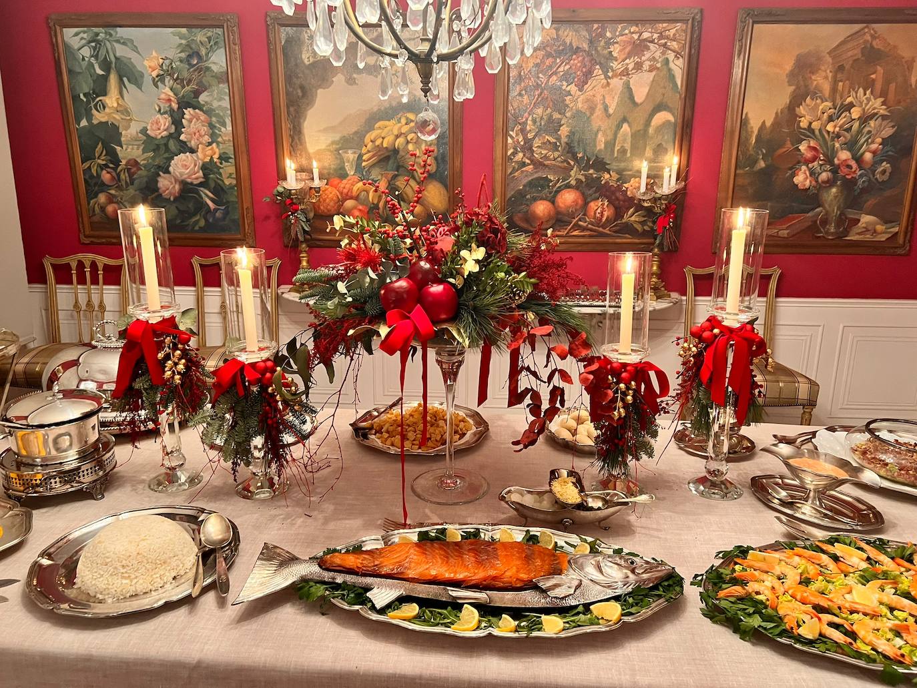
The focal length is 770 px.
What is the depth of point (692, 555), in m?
1.322
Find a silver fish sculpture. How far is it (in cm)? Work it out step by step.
Pixel: (386, 590)
Endpoints: (247, 582), (669, 575)
Size in the image = √((669 − 247)² + (582 − 575)²) = 422 px
Physical size ≈ 65.4 cm
Distance = focal length × physical size ÷ size in the image = 770 × 65.4 ÷ 422 = 119.3 cm
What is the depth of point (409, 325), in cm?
129.3
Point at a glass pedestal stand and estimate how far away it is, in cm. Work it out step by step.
Pixel: (449, 476)
Endpoints: (449, 346), (449, 504)
Size in the image = 504 − 346 = 158 px
Physical size ≈ 31.7 cm
Distance = focal length × physical size ÷ size in the image = 770 × 31.7 ÷ 158 = 154.5 cm
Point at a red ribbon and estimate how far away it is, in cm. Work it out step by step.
Pixel: (402, 346)
Endpoints: (406, 524), (416, 305)
Size in the image = √((416 − 406)² + (524 − 305)²) = 219 px
Physical size ≈ 36.8 cm
Distance = focal length × physical size ÷ size in the image = 770 × 36.8 ÷ 219 = 129.4 cm
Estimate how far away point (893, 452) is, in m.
1.576
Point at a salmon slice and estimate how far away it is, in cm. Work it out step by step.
Pixel: (454, 562)
Endpoints: (318, 562), (566, 564)
Size in the image = √((566 − 318)² + (564 − 562)²) = 248 px
Physical size ≈ 39.6 cm
Distance = focal length × physical size ÷ size in the image = 770 × 39.6 ÷ 248 = 123.0 cm
